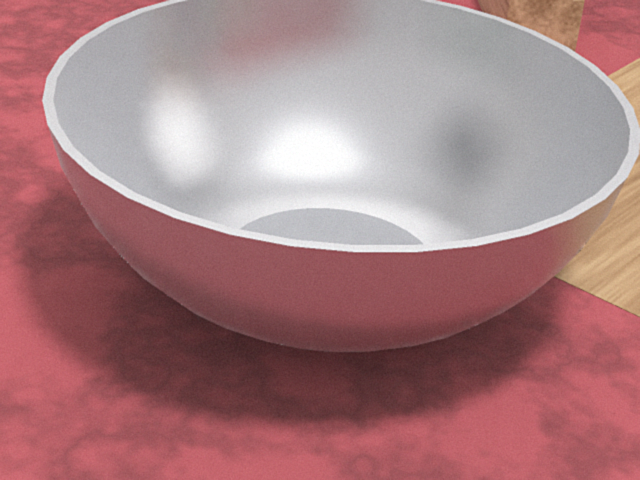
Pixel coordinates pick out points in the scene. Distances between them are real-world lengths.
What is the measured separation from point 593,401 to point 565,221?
69 millimetres

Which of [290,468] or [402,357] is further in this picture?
[402,357]

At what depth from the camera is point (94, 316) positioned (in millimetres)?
380

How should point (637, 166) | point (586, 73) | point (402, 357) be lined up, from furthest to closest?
1. point (637, 166)
2. point (586, 73)
3. point (402, 357)

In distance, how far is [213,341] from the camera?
37.3cm

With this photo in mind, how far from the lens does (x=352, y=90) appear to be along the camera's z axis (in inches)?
17.77

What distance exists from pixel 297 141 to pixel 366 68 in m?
0.04

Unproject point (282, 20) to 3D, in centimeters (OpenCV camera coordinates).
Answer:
(-1.3, -7.8, 44.5)

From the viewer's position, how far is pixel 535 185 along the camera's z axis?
0.41m

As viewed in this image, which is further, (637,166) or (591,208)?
(637,166)

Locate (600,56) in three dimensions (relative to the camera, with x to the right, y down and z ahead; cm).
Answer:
(13.0, -8.5, 57.6)

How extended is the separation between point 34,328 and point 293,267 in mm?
107

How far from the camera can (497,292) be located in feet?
1.07

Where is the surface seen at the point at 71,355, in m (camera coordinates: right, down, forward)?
(-0.072, 0.034, 0.363)

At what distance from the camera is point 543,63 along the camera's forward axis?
0.42 m

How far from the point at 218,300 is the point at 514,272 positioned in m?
0.08

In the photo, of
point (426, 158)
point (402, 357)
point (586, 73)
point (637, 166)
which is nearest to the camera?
point (402, 357)

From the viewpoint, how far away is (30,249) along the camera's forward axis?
0.41m

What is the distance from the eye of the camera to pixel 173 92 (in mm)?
429

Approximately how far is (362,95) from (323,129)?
1.9 cm

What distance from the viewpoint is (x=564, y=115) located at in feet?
1.34

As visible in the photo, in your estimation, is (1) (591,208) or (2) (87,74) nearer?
(1) (591,208)

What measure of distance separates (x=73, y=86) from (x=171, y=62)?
0.174ft
